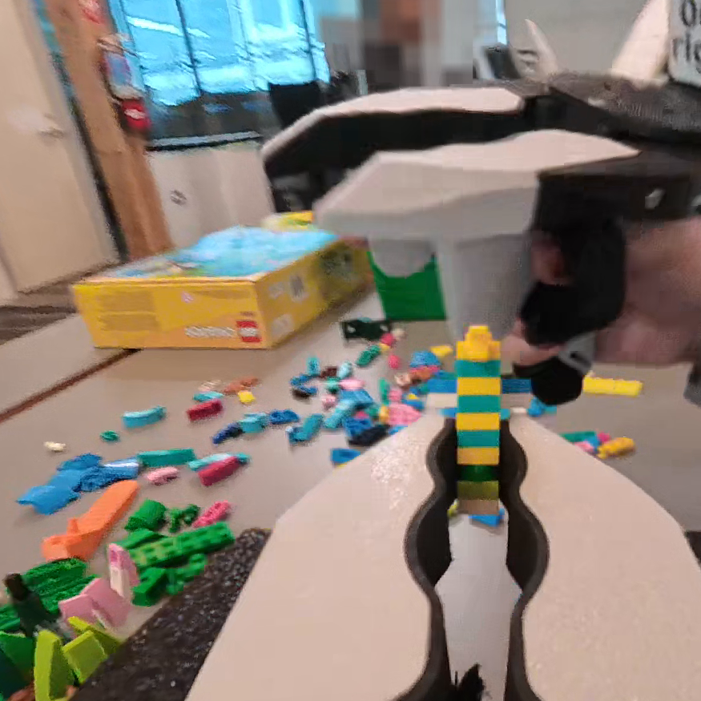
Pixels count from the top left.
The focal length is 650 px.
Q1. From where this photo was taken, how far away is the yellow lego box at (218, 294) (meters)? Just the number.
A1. 0.600

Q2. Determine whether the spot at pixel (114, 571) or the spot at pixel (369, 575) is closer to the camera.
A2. spot at pixel (369, 575)

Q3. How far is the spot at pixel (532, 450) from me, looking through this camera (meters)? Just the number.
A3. 0.108

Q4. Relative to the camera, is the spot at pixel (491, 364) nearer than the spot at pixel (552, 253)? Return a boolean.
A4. true

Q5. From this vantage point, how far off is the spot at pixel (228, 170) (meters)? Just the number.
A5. 4.747

